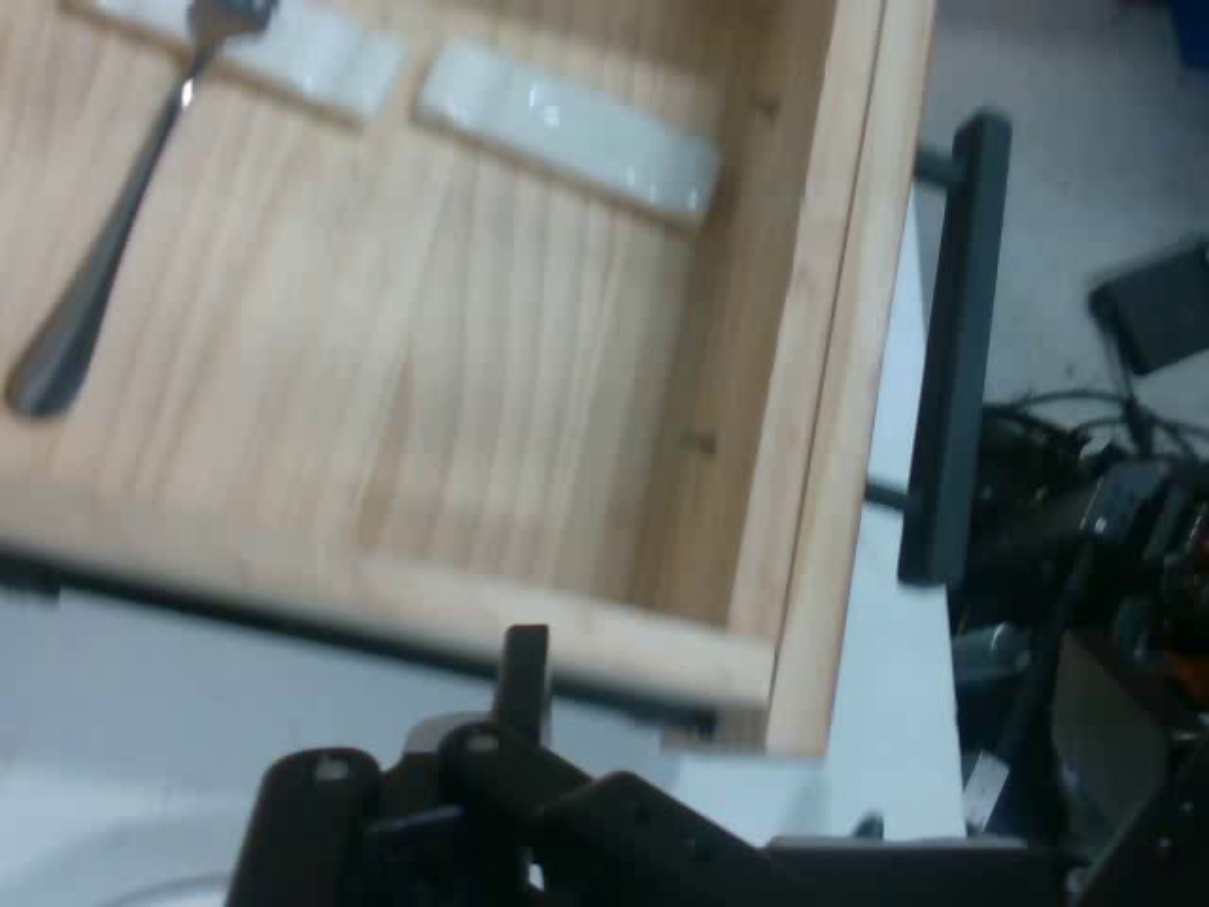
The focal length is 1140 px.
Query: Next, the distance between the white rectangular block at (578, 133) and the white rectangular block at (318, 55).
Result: I get 98 mm.
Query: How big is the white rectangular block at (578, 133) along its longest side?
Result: About 115 mm, I think.
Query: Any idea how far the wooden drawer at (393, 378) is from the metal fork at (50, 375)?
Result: It's about 110 mm.
